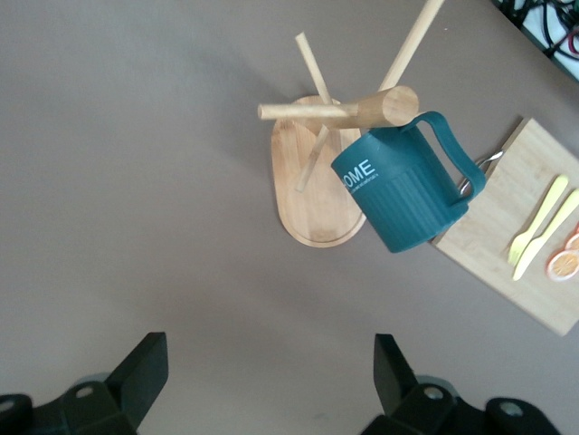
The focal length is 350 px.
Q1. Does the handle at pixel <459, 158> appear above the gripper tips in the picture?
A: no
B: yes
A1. B

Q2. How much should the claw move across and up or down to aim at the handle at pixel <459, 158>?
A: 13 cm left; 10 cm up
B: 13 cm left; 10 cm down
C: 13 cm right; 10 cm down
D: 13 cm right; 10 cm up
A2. D

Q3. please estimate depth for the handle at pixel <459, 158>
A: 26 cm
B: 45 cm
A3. A

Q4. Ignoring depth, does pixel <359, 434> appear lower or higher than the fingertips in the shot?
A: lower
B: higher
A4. A

